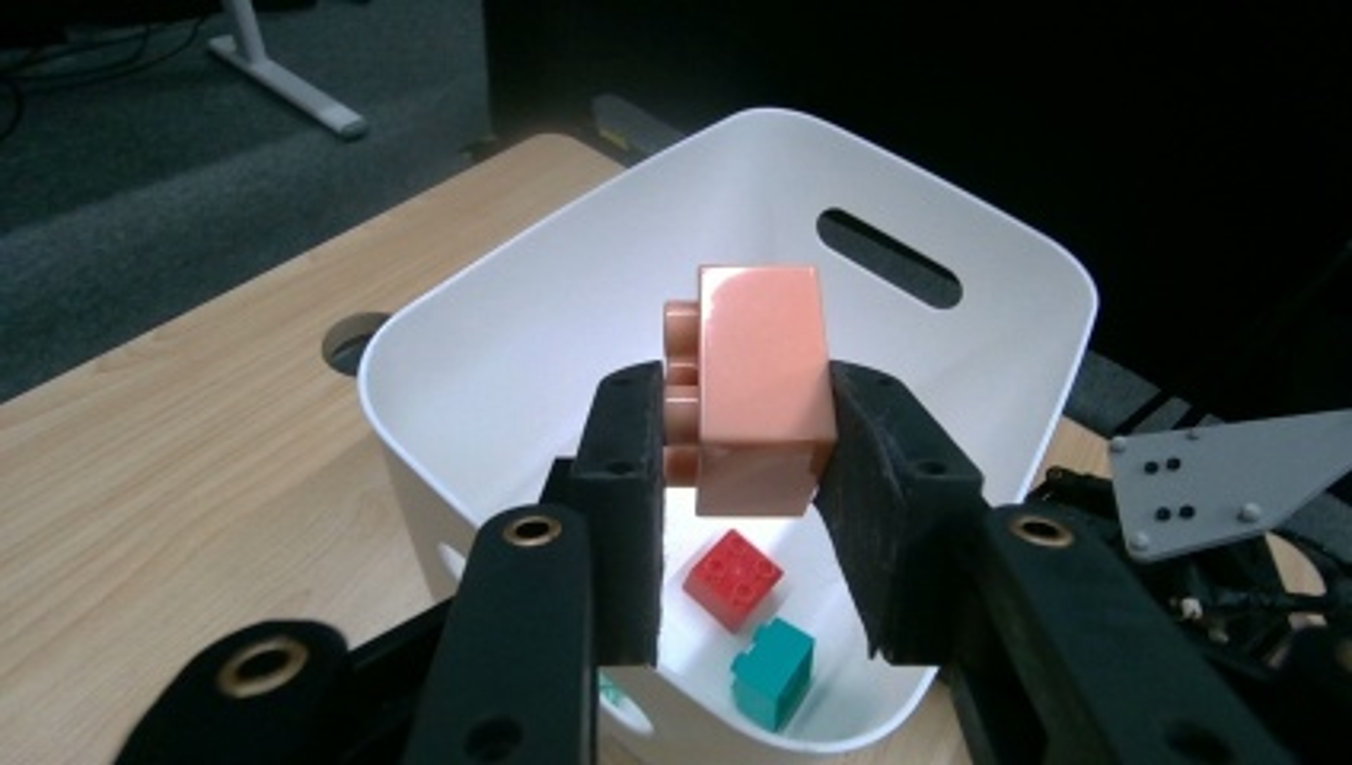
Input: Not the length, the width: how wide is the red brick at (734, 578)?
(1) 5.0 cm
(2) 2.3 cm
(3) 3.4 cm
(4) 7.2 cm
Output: (3) 3.4 cm
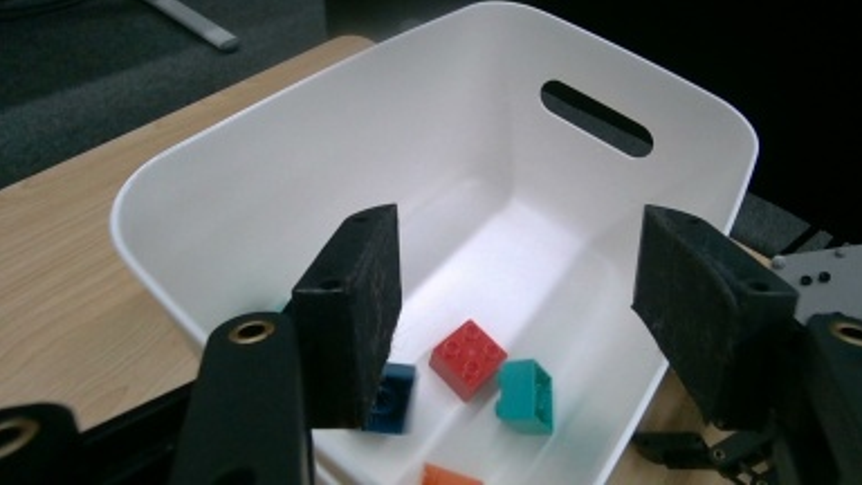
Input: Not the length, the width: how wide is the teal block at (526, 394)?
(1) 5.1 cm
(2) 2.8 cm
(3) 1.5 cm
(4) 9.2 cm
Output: (2) 2.8 cm
